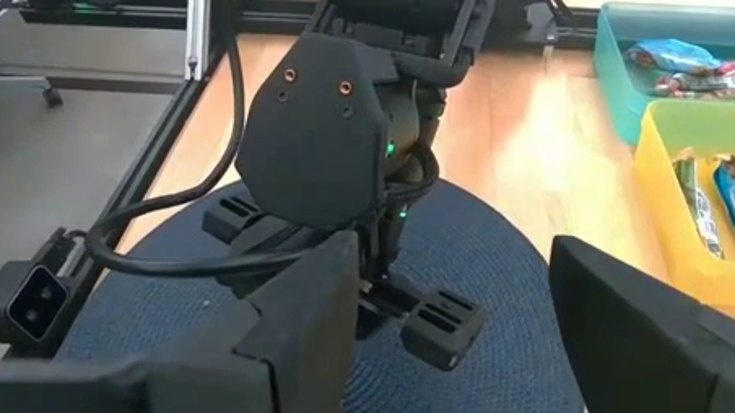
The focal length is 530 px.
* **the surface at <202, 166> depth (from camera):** 531 mm
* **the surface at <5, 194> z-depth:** 1683 mm
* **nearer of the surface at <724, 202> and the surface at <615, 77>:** The surface at <724, 202>
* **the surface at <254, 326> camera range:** 70 mm
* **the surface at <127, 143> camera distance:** 1807 mm
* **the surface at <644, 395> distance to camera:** 70 mm
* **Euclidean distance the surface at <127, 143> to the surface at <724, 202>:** 1774 mm
